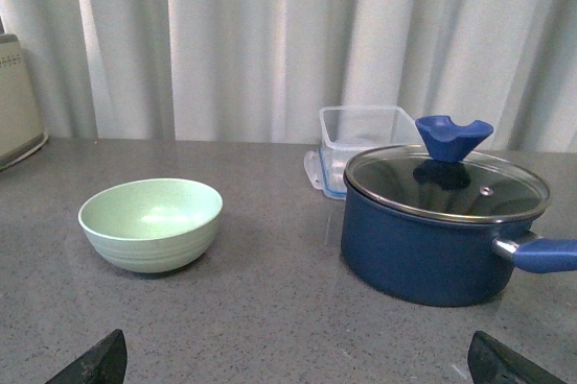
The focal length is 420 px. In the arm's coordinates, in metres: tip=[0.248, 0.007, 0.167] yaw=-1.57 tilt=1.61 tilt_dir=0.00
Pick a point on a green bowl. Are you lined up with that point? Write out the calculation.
Green bowl: pixel (151, 224)
Spot straight below the gripper: below the image
Offset right in the image ≈ -0.125 m
Offset up in the image ≈ 0.332 m
Image right, in the arm's axes = (cos(yaw), sin(yaw)) = (cos(-1.57), sin(-1.57)) = (0.001, -1.000)
Image up, in the arm's axes = (-sin(yaw), cos(yaw)) = (1.000, 0.001)
Move = offset right × image right + offset up × image up = -0.125 × (0.001, -1.000) + 0.332 × (1.000, 0.001) = (0.332, 0.125) m
Goal = tip + move = (0.248, 0.007) + (0.332, 0.125) = (0.580, 0.132) m
Distance to move = √(0.332² + 0.125²) = 0.355 m
Lined up (within 0.02 m)? 0.355 ≥ 0.02, so no
